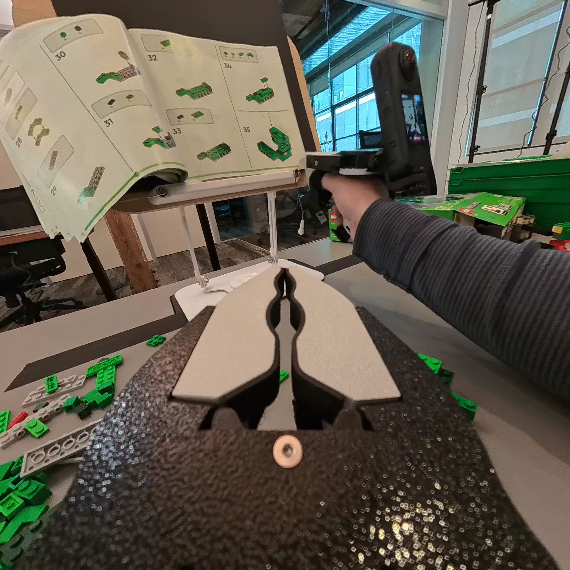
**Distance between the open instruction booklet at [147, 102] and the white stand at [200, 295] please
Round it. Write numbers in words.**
Ten inches.

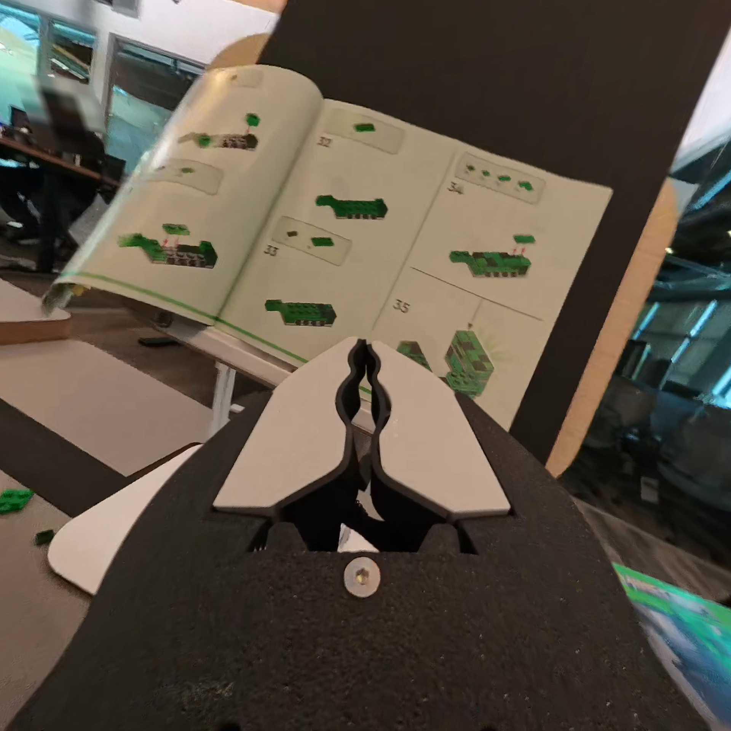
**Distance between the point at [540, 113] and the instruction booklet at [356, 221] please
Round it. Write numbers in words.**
Five inches.

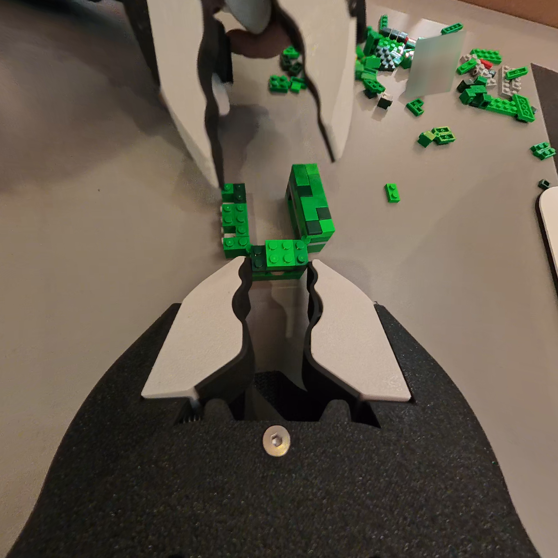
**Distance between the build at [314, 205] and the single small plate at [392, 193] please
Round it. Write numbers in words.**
Three inches.

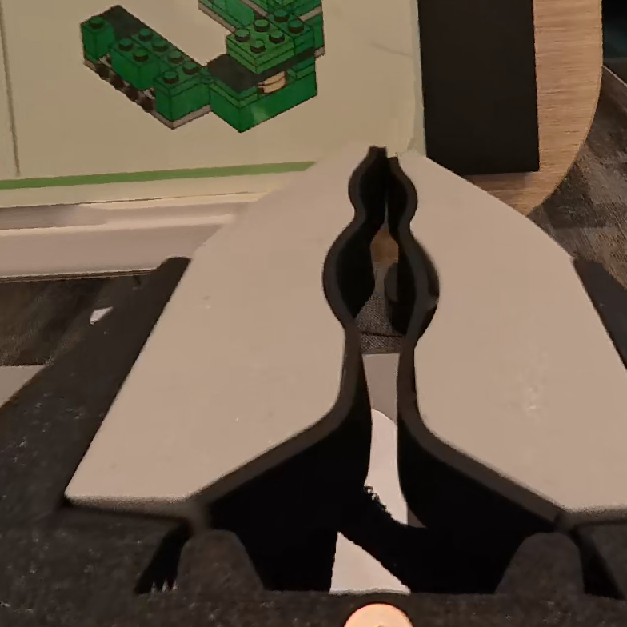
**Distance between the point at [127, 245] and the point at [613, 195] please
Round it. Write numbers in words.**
Eighty-two inches.

